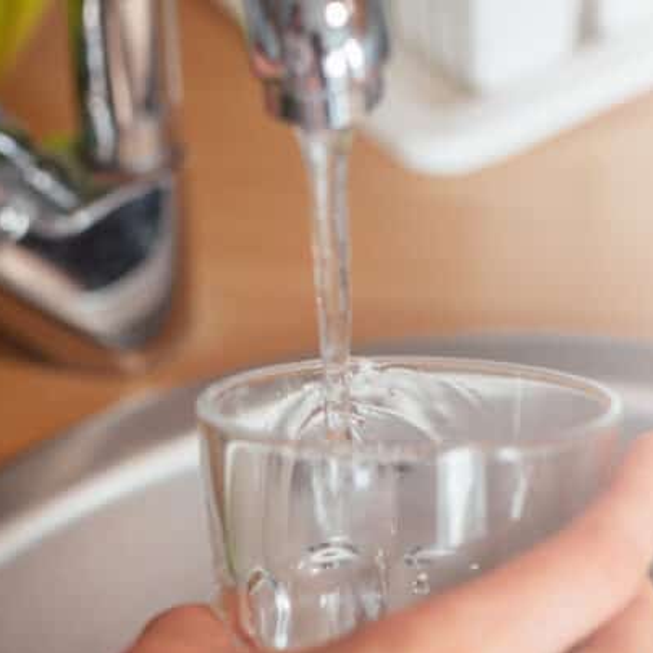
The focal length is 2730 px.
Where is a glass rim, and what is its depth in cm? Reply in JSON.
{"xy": [425, 362], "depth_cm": 50.2}
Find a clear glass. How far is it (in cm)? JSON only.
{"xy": [379, 556], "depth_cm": 51.2}
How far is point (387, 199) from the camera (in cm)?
70.5
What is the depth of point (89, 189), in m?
0.627
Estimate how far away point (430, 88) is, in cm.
72.9
